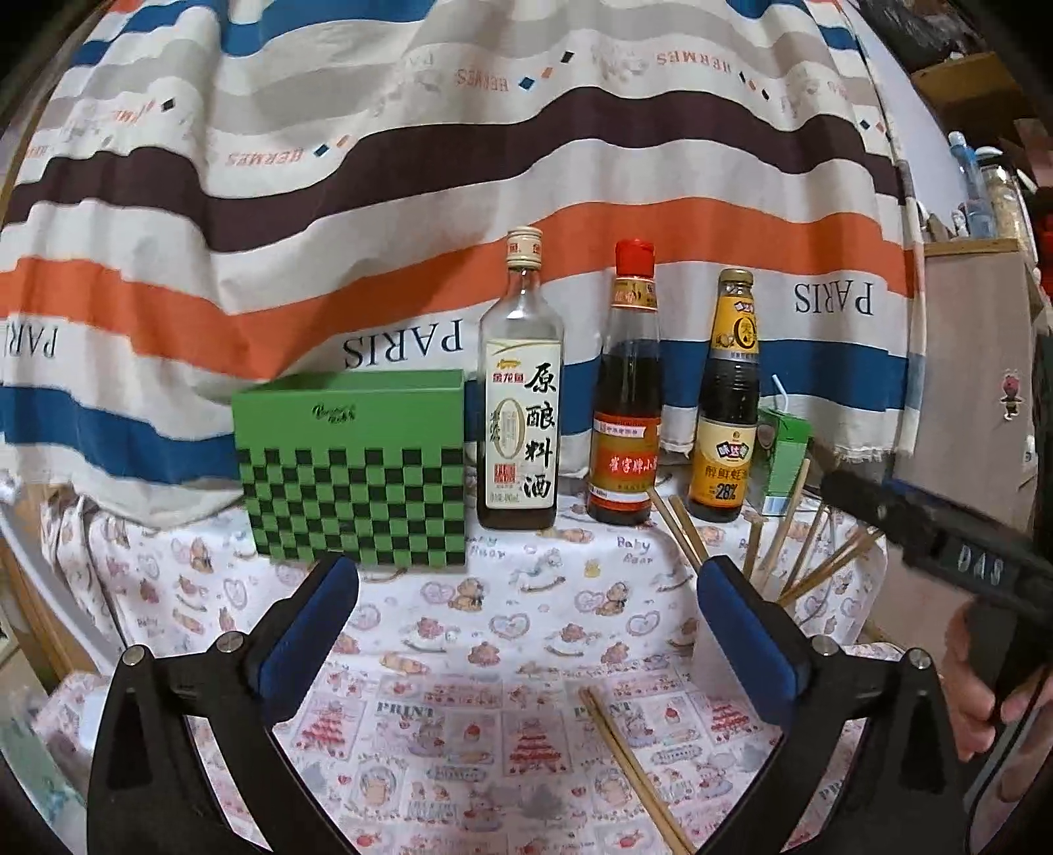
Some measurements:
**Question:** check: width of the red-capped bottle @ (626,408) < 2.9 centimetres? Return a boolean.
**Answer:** False

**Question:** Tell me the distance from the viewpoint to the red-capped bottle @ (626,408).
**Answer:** Approx. 33.5 centimetres

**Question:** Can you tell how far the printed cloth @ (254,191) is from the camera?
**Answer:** Approx. 27.3 centimetres

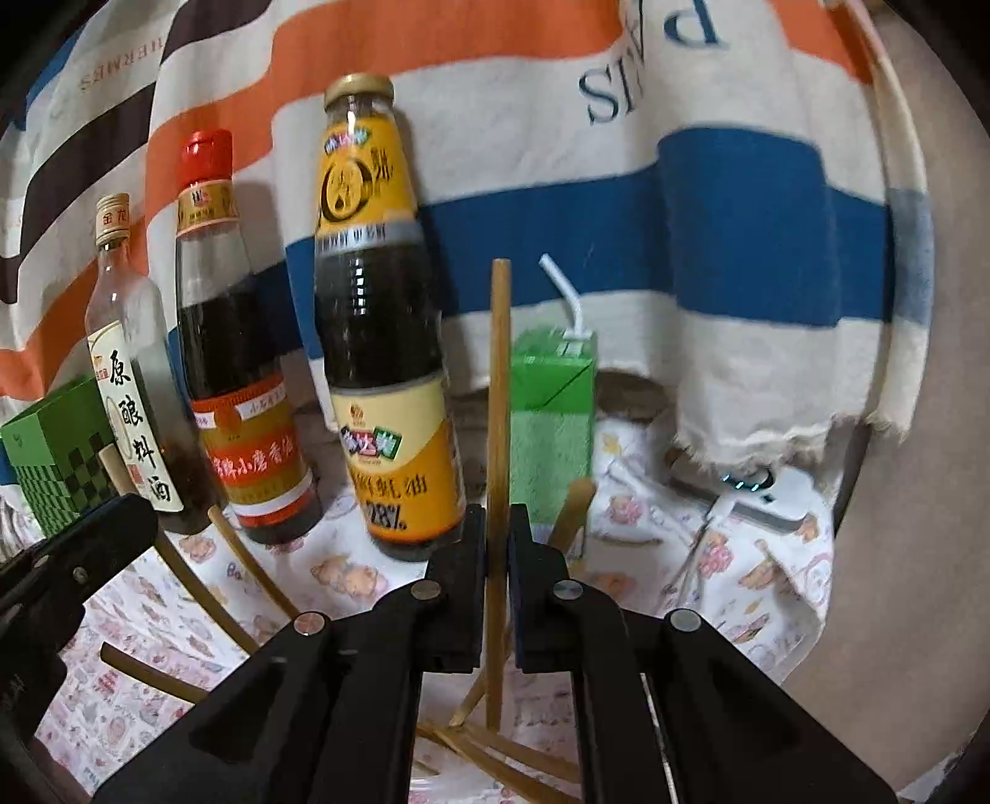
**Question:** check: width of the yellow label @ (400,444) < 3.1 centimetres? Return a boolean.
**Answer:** False

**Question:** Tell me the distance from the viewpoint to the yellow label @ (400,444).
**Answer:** Approx. 16.2 centimetres

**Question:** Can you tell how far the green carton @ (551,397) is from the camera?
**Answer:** Approx. 15.5 centimetres

